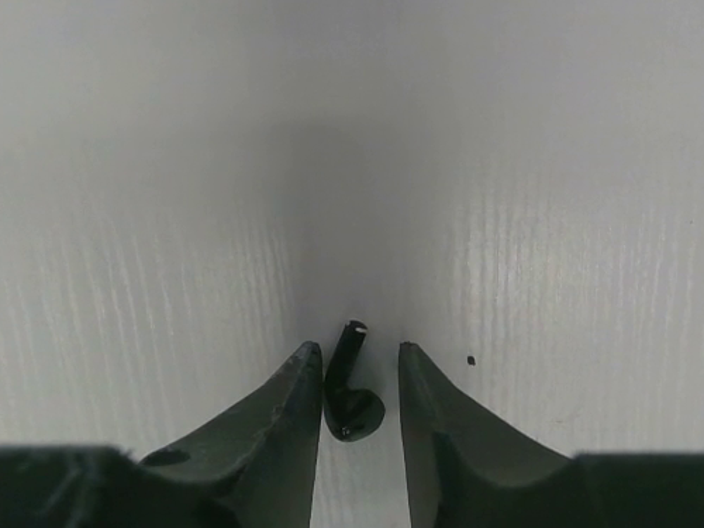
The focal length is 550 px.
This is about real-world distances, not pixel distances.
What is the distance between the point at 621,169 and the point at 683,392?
0.07 meters

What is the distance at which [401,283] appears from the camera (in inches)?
5.80

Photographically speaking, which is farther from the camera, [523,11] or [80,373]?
[80,373]

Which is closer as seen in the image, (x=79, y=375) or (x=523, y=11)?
(x=523, y=11)

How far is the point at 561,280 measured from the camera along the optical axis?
0.478 feet

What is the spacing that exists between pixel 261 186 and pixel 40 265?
6.5cm

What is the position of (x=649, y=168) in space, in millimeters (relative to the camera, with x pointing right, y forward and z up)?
(77, 139, 25)

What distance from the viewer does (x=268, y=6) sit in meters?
0.14

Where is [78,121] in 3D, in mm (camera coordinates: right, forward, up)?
(-70, 142, 36)

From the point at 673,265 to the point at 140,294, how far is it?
0.14 meters

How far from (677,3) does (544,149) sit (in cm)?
4.6

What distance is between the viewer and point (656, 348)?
14.8 cm

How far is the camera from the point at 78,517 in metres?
0.03

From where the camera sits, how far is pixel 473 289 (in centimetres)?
14.7

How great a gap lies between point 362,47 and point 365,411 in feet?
0.31

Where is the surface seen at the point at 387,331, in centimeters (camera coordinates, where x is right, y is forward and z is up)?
(1.0, 15.0, -1.9)

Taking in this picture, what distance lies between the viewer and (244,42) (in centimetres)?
13.7

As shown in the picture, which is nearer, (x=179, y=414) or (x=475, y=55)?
(x=475, y=55)

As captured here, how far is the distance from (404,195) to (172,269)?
0.07 meters

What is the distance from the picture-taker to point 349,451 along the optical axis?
0.16 metres

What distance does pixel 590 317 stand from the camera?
0.483 ft
